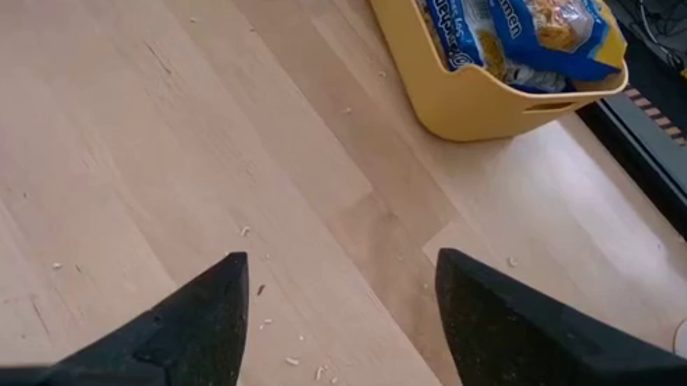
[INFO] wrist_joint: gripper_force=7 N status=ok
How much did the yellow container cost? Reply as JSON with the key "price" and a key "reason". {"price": null, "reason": "The photo can't show what the container cost."}
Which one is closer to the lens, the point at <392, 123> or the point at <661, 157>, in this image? The point at <392, 123>
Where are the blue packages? In the yellow bin
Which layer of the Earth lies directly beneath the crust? The mantle
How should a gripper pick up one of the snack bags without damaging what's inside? Pinch it gently by a loose edge of the packaging so the contents aren't crushed.
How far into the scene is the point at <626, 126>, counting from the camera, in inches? 17.2 in
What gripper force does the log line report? The log line reports a gripper force of 7 N.
